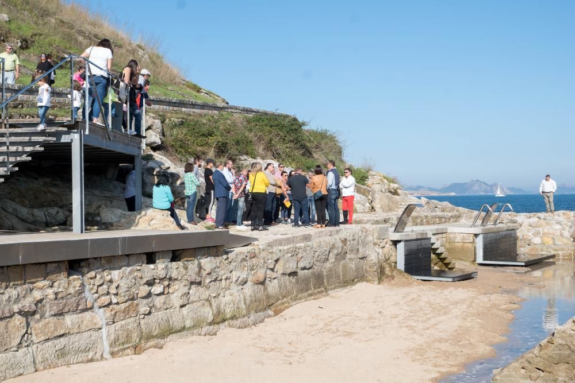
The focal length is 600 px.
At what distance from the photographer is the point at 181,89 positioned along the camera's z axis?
25.5 m

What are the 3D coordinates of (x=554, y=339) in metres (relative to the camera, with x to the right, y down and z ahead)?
(3.01, 1.67, 6.70)

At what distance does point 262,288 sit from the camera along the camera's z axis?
956 centimetres

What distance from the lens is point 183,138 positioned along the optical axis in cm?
1848

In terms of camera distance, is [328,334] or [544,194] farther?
[544,194]

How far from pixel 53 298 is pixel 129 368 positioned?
1.17 m

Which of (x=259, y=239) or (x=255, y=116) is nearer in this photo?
(x=259, y=239)

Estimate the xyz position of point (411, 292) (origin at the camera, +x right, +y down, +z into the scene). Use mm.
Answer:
(2577, 2105, 12391)

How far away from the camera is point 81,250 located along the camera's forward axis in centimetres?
669

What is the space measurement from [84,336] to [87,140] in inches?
123

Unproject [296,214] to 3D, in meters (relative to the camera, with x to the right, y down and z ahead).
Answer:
(0.21, 0.52, 13.35)

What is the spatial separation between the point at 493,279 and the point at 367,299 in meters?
5.01

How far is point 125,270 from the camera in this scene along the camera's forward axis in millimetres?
7332

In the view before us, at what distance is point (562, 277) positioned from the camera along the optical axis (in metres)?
15.8

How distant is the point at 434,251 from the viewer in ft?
52.3

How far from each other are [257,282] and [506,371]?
155 inches

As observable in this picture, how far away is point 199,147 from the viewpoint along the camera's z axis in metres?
18.9

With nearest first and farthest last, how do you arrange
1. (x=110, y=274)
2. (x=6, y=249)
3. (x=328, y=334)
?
(x=6, y=249)
(x=110, y=274)
(x=328, y=334)

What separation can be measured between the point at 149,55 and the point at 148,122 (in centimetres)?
1206

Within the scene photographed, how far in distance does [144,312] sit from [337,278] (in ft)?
16.6

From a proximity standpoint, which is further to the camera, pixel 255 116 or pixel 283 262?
pixel 255 116

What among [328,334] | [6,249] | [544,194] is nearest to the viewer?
[6,249]

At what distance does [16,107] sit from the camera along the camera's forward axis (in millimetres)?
12938
